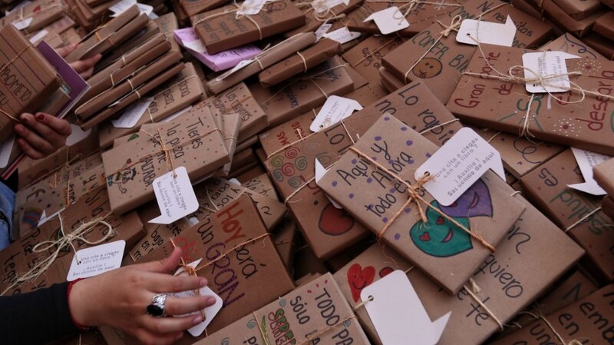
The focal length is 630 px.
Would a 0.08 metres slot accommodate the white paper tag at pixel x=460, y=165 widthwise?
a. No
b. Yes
b
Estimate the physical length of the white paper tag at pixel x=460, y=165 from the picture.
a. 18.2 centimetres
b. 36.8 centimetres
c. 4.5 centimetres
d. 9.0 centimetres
d
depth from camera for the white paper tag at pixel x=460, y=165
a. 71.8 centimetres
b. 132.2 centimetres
a
